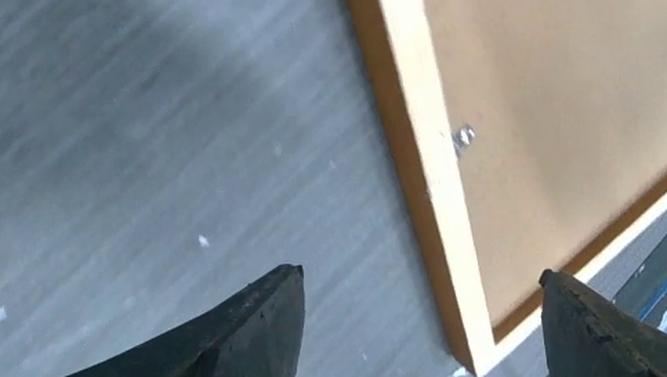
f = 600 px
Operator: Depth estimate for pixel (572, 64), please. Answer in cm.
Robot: ~24.9 cm.
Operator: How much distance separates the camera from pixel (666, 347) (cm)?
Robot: ~8.5 cm.
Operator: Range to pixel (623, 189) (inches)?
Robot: ~12.6 in.
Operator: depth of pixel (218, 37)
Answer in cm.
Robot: ~17.0 cm.
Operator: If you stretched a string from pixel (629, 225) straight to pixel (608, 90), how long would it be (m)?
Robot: ~0.094 m.
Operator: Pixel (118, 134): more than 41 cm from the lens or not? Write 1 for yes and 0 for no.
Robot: 0
